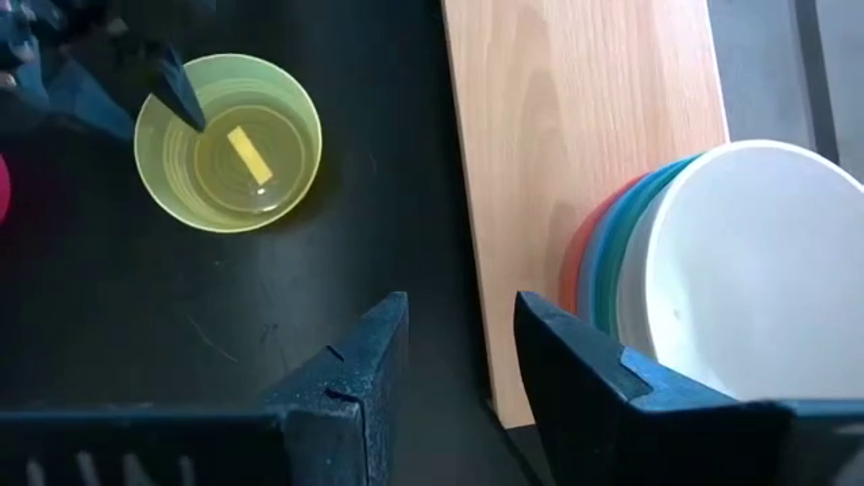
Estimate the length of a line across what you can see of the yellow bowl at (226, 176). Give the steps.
True span ≈ 12.3 cm
Edge pixels: (159, 205), (298, 85)
Span in the image = √((298 − 159)² + (205 − 85)²) = 184 px
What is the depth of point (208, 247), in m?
0.32
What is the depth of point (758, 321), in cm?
18.8
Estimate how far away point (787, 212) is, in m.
0.20
